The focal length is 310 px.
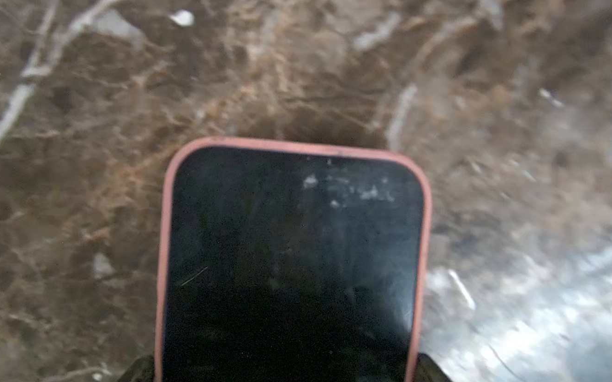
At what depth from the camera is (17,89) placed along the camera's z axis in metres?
0.101

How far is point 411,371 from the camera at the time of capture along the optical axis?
0.300 ft

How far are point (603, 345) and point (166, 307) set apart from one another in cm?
12.8

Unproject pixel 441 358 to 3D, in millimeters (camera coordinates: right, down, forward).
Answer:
(42, 49, 100)

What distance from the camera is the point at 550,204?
9.6 cm

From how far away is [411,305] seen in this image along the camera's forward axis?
3.56 inches

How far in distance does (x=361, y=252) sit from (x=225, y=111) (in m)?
0.058

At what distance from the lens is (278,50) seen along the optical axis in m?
0.097

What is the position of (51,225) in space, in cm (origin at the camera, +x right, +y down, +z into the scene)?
(-9.1, 1.2, 10.3)

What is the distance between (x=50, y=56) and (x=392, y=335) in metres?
0.139

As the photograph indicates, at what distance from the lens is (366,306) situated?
0.298 feet

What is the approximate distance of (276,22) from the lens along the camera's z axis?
0.097 meters

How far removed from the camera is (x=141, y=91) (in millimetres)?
100

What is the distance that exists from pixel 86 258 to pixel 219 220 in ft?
0.183

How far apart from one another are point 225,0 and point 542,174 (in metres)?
0.107

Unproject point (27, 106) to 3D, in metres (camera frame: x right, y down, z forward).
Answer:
(-0.098, -0.028, 0.102)

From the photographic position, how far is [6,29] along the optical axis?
0.101 meters
